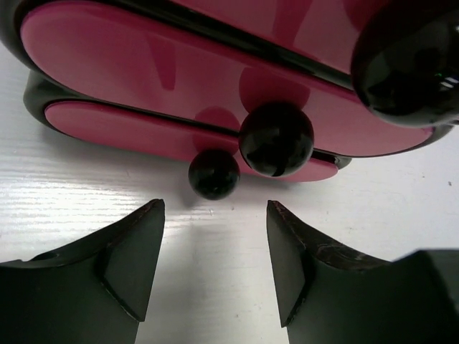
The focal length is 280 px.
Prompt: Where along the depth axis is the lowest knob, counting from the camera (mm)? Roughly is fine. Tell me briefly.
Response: Its depth is about 149mm.

